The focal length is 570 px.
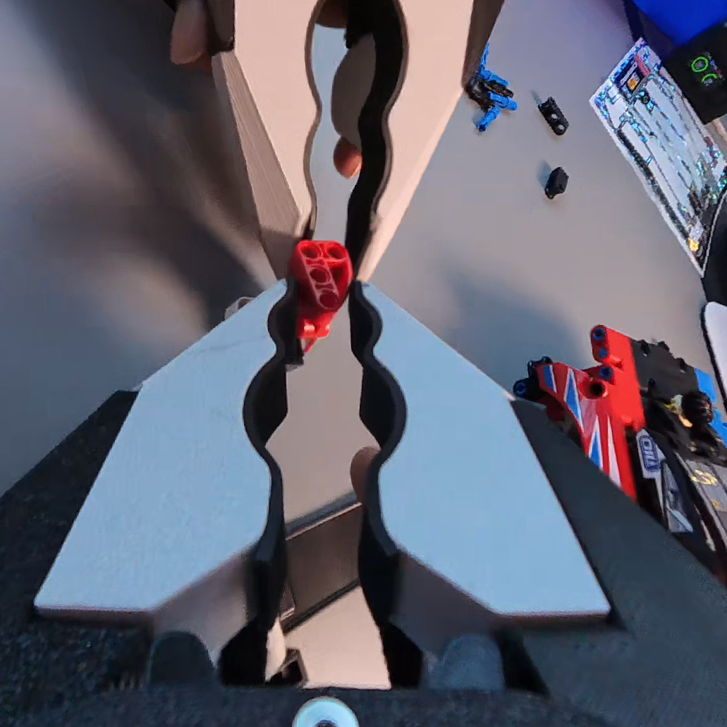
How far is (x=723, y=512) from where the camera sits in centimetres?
20.1

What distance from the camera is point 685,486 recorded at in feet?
0.65

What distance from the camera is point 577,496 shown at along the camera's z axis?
0.08 meters

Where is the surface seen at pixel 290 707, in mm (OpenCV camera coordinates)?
(-7, 31, 53)

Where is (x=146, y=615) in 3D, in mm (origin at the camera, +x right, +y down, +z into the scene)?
(-25, 28, 63)

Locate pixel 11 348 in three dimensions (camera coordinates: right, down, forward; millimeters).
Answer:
(-86, -4, 132)

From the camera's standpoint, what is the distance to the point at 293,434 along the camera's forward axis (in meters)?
0.18

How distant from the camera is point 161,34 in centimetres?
18.6

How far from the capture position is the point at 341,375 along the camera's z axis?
197 mm

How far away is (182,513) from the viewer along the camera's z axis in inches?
2.91

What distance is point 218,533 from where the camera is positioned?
72 mm

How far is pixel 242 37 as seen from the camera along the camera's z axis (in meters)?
0.13
